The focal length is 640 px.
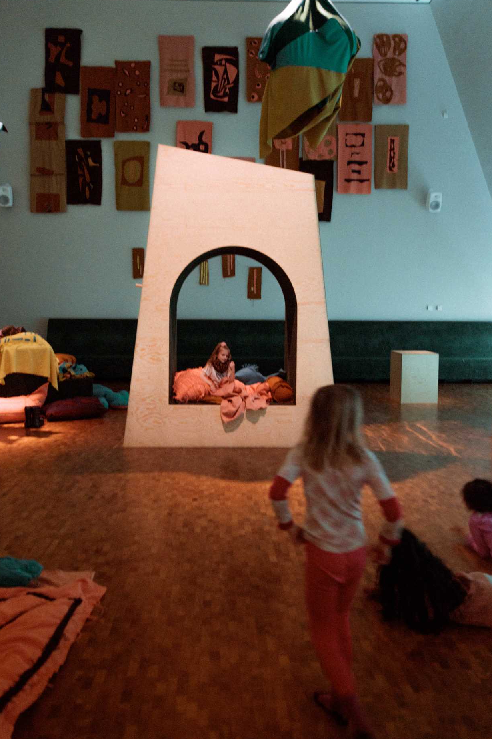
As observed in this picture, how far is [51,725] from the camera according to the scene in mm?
2113

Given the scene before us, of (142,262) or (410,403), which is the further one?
(142,262)

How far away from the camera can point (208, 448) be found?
18.4 feet

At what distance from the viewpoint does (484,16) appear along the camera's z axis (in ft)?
24.8

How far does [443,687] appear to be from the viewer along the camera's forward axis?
2.34m

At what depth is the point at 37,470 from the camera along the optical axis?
16.5 feet

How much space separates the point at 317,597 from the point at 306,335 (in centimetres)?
365

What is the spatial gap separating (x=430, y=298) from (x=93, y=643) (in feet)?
28.8

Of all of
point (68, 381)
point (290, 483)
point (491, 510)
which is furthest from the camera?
point (68, 381)

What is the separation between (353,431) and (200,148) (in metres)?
8.60

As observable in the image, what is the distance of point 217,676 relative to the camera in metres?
2.39

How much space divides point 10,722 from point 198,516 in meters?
1.99

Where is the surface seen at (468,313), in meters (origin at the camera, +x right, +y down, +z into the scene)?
(3.57, -0.90, 10.34)

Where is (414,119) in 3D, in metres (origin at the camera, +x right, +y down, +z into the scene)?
(2.62, -3.90, 9.93)

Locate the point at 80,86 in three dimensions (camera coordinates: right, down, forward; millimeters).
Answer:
(-2512, -4299, 9607)

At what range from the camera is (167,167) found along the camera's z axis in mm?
5457

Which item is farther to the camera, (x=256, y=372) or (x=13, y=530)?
(x=256, y=372)

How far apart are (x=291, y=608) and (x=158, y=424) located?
114 inches

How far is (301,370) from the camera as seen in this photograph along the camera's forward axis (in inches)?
219

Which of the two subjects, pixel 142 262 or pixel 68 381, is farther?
pixel 142 262

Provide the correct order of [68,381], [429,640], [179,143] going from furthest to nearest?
[179,143] > [68,381] > [429,640]

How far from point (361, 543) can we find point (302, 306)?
3.67 m

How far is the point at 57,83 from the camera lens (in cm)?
958
